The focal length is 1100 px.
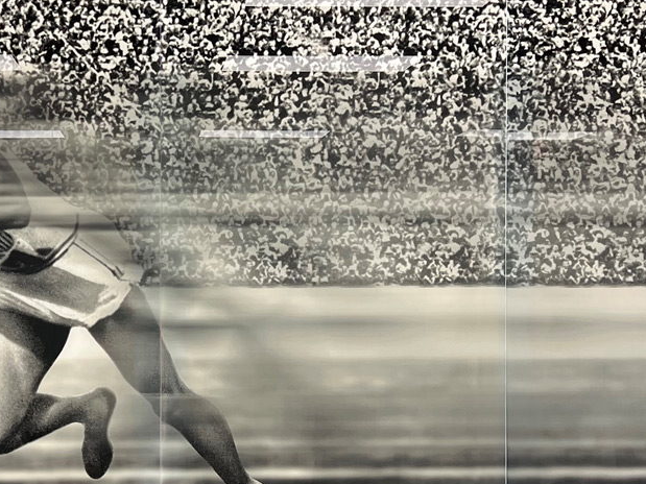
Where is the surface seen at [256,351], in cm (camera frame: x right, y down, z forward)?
(-25, 41, 416)

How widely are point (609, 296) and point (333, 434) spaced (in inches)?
46.0

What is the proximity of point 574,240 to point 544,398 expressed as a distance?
61 cm

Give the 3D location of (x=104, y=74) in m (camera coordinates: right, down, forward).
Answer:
(-0.82, -0.63, 4.11)

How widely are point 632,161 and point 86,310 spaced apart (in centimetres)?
215

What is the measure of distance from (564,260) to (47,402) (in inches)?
79.9

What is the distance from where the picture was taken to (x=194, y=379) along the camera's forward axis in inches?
163

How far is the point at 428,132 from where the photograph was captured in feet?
14.0

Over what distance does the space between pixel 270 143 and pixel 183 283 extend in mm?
621

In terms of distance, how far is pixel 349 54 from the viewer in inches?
167

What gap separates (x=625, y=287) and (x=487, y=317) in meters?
0.53

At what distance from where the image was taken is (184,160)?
4.13 m

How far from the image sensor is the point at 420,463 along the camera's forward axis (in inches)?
167

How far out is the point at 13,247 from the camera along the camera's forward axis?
4059 millimetres

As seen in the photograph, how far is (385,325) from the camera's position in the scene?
4233 mm

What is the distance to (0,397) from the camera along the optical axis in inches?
158

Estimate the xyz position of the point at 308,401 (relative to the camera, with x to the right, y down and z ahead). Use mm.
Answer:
(-57, 605, 4179)

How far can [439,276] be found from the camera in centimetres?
427
